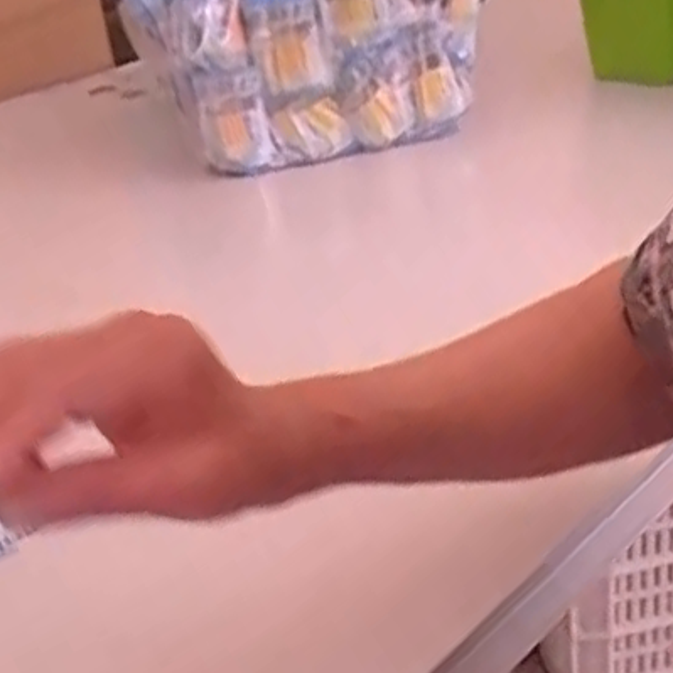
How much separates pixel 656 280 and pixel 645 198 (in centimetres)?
133.3

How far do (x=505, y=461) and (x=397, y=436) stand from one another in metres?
0.054

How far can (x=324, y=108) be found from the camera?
3.299ft

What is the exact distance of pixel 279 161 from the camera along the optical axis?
3.442 ft

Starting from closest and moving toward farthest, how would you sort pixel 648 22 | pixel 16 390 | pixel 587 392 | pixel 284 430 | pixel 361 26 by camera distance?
pixel 16 390 → pixel 284 430 → pixel 587 392 → pixel 361 26 → pixel 648 22

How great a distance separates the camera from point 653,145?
165.9cm

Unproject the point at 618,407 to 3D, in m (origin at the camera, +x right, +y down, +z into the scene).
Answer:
(0.122, 0.031, 0.429)

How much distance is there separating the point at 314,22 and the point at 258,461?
0.684 meters

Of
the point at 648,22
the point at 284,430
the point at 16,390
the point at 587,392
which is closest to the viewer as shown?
the point at 16,390

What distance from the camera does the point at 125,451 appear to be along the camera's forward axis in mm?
329

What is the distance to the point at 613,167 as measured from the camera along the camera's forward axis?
163.5 centimetres

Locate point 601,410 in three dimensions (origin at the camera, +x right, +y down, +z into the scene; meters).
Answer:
(0.114, 0.032, 0.428)

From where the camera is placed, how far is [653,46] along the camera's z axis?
43.81 inches

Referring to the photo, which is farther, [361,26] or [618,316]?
[361,26]

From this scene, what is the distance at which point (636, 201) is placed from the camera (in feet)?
5.406

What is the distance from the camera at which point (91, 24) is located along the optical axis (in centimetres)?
230.4

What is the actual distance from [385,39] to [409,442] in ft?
2.159

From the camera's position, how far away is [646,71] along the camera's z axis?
112.7 centimetres

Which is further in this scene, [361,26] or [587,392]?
[361,26]

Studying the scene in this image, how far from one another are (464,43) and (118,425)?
77.1 centimetres

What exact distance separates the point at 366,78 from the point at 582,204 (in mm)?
744

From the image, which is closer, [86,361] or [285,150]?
[86,361]

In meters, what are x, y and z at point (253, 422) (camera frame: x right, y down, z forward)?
(-0.029, 0.031, 0.361)
